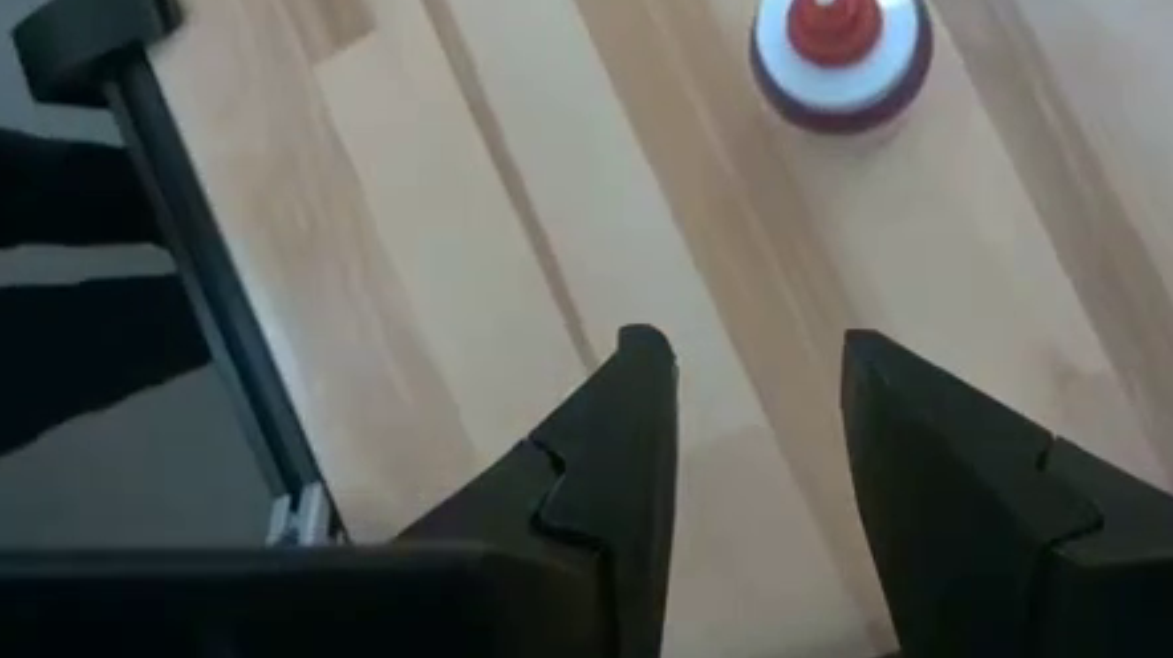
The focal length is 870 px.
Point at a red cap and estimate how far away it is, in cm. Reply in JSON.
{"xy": [837, 9], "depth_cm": 14.1}
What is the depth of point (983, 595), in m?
0.068
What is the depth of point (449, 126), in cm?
26.6
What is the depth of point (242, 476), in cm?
103.3
